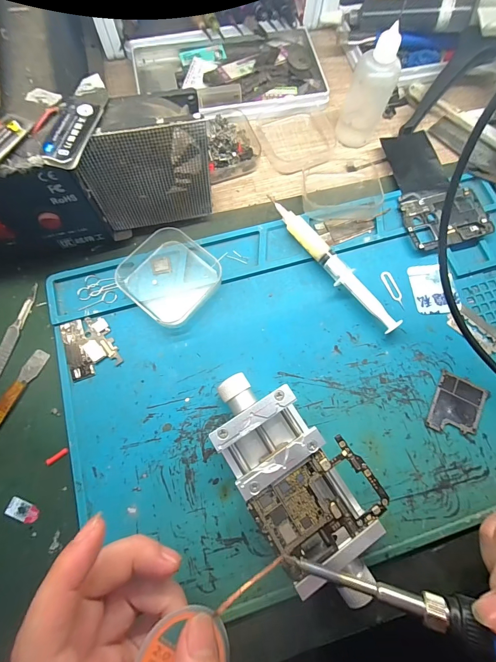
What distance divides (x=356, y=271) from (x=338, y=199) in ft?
0.225

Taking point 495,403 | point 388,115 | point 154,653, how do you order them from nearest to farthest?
1. point 154,653
2. point 495,403
3. point 388,115

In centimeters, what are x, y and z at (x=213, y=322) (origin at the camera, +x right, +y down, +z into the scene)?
(-2.6, -0.6, 23.1)

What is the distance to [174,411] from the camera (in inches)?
8.40

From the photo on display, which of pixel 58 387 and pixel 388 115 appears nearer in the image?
pixel 58 387

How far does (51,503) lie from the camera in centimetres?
19.8

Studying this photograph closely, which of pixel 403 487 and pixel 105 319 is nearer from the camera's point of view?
pixel 403 487

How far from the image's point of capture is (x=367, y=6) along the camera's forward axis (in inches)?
11.99

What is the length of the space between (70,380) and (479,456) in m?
0.286

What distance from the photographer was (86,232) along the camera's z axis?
0.738 ft

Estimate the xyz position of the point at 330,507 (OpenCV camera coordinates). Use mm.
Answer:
(46, 99, 173)

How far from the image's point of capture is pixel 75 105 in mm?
169

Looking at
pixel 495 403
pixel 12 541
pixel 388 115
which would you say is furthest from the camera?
pixel 388 115

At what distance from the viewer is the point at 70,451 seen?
8.00 inches

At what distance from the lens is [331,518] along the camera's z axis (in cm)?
17.1

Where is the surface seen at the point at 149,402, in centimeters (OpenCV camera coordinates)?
(-6.9, 5.0, 21.5)

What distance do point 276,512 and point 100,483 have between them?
4.50 inches

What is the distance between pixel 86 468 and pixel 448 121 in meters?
0.423

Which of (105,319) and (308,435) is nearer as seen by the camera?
(308,435)

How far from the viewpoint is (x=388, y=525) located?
198 mm

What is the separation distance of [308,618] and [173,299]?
0.223 m

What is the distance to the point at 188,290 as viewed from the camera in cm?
23.3

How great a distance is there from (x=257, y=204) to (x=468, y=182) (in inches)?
7.36
